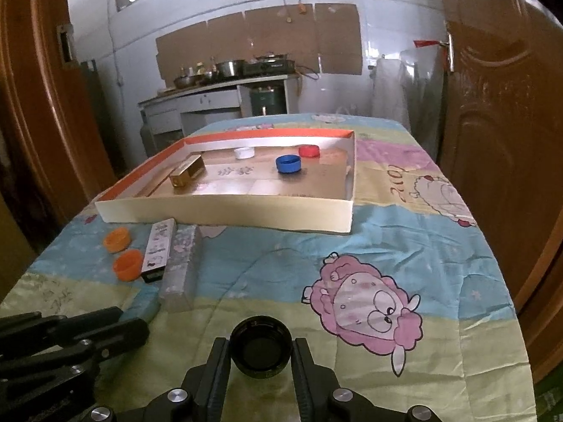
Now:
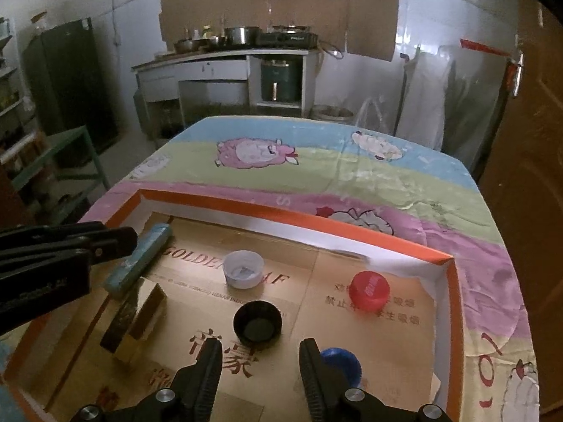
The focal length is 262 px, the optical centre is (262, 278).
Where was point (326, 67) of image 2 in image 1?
[306, 88]
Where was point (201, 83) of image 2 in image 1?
[200, 114]
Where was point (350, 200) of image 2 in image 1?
hidden
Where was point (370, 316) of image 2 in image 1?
[309, 157]
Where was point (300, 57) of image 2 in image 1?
[281, 81]
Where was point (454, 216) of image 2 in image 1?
[376, 136]
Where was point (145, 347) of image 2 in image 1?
[193, 180]
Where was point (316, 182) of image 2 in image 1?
hidden
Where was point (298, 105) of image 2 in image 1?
hidden
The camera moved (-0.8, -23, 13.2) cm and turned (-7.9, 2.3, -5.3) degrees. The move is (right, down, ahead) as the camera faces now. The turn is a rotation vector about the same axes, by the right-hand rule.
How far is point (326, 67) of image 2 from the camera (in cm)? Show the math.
In image 1: (306, 88)
Lens distortion: too large to triangulate
Estimated depth ≈ 130.6 cm
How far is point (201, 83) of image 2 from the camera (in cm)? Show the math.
In image 1: (200, 114)
Lens distortion: too large to triangulate
Estimated depth ≈ 145.0 cm
